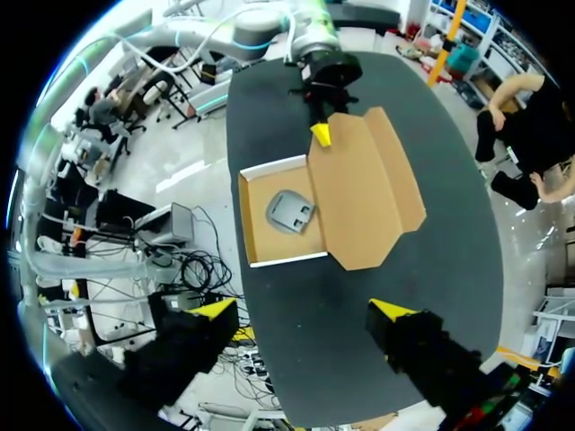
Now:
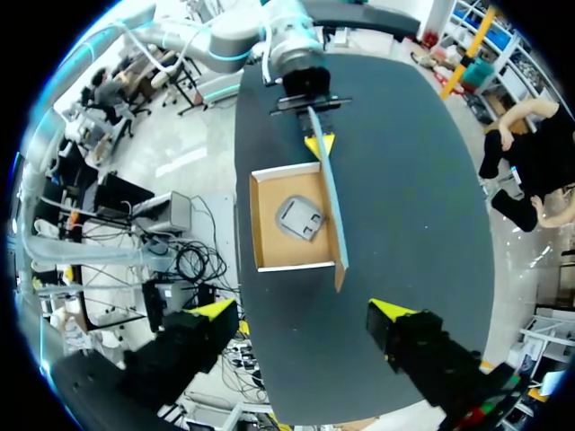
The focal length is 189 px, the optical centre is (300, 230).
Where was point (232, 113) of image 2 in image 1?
[224, 120]
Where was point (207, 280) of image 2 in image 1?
[213, 289]
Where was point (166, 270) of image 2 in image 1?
[172, 282]
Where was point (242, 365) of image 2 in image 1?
[254, 372]
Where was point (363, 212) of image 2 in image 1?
hidden
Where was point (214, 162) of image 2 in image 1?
[211, 173]
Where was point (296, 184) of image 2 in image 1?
[284, 179]
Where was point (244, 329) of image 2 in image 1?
[251, 334]
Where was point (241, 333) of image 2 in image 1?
[250, 339]
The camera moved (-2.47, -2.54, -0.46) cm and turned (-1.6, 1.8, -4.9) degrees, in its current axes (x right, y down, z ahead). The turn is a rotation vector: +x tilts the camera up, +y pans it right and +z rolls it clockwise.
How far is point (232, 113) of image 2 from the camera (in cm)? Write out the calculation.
Match in image 1: (224, 120)
Lens distortion: too large to triangulate
Depth by eye ≈ 134.1 cm
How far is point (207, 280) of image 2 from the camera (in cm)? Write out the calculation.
Match in image 1: (213, 289)
Lens distortion: too large to triangulate
Depth by eye ≈ 103.3 cm
